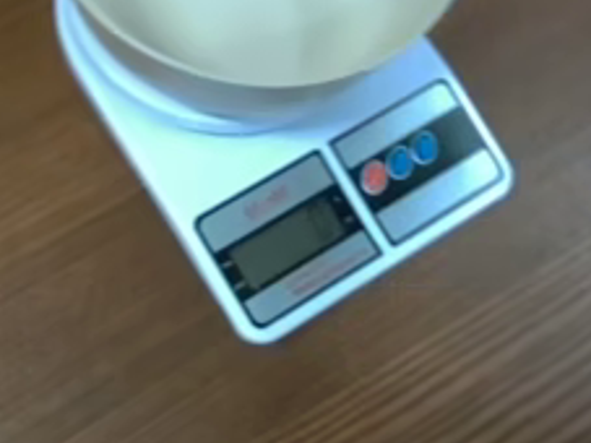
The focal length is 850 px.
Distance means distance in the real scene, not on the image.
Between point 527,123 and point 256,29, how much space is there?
0.147 meters

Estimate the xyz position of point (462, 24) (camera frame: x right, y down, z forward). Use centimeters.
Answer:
(8.3, -10.0, 44.6)

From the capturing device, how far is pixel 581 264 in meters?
0.419

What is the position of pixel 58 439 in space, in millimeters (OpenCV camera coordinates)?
(-100, 92, 344)

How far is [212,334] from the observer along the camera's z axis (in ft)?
1.216

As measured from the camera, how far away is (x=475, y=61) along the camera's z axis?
0.441 meters

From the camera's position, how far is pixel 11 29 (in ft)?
1.292

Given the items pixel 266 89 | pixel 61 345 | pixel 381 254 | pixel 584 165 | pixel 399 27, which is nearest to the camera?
pixel 266 89

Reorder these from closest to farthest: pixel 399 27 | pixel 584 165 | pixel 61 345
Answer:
1. pixel 399 27
2. pixel 61 345
3. pixel 584 165

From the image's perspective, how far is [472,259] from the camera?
40.8 centimetres

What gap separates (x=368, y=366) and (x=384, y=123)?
0.360 ft

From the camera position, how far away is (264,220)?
14.54 inches

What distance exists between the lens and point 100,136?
0.388 metres

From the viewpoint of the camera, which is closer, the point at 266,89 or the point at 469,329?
the point at 266,89

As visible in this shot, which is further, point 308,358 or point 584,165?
point 584,165

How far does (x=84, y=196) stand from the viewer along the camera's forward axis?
14.85 inches

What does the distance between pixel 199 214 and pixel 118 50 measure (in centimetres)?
8.3

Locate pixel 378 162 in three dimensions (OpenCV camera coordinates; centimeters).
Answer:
(3.6, -2.6, 38.9)

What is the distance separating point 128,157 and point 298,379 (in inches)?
4.86

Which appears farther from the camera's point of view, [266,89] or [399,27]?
[399,27]

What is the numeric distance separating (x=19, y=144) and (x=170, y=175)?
0.245 ft

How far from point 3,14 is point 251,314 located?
18.7 cm

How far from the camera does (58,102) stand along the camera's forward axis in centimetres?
38.8
